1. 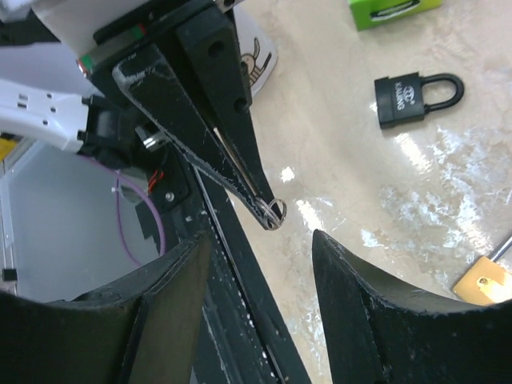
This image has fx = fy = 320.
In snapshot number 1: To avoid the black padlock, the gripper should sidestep left.
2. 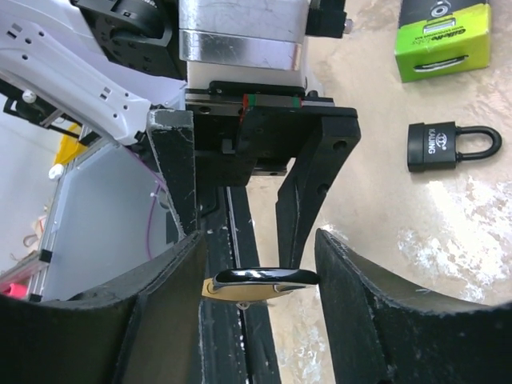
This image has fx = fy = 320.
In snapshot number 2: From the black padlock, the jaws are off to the left as seen in the photo.
